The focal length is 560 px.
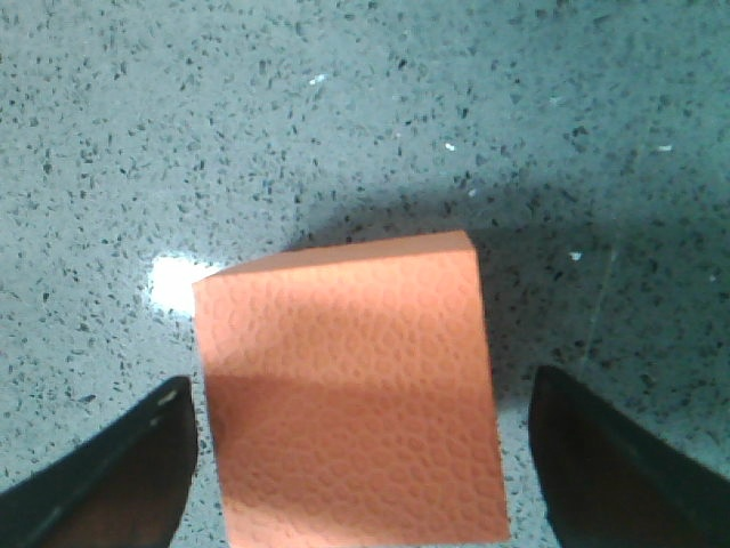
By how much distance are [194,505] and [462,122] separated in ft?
0.499

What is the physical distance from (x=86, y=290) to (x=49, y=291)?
13mm

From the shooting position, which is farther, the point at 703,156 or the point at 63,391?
the point at 63,391

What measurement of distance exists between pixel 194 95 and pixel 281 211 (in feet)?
0.146

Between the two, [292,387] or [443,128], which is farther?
[443,128]

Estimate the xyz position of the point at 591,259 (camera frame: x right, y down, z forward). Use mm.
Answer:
(66, 0, 163)

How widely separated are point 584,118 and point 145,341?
0.499 feet

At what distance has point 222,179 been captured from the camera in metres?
0.176

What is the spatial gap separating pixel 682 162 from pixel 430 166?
69 mm

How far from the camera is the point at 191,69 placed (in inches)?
6.80

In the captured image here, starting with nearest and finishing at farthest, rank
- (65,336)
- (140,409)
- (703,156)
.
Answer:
(140,409)
(703,156)
(65,336)

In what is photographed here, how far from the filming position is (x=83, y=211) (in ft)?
0.603

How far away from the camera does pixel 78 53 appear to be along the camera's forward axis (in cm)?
17.7

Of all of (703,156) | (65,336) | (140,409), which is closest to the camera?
(140,409)

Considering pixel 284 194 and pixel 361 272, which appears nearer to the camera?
pixel 361 272

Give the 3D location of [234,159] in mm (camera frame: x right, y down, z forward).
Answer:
(-39, -31, 175)

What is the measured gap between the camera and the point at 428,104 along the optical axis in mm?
164

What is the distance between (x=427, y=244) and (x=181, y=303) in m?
0.092

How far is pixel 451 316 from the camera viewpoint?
4.29 inches

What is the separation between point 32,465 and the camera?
0.199m

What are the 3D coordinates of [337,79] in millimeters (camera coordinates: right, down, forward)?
(-7, -54, 167)

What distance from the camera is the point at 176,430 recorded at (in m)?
0.103

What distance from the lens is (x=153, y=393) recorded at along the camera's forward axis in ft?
0.346
